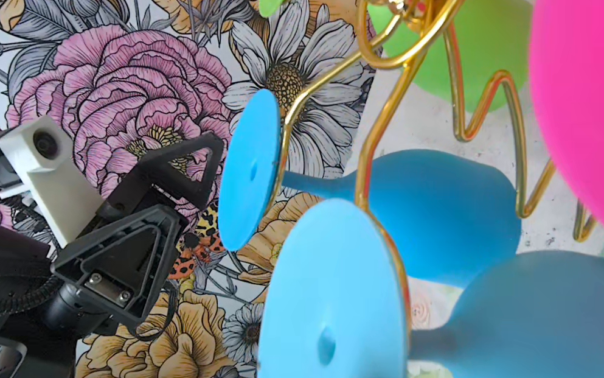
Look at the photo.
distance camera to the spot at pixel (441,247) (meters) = 0.238
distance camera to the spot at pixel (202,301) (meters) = 0.801
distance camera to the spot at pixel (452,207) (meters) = 0.235
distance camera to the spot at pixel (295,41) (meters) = 0.707
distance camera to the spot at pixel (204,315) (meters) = 0.811
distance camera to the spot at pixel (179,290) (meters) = 0.778
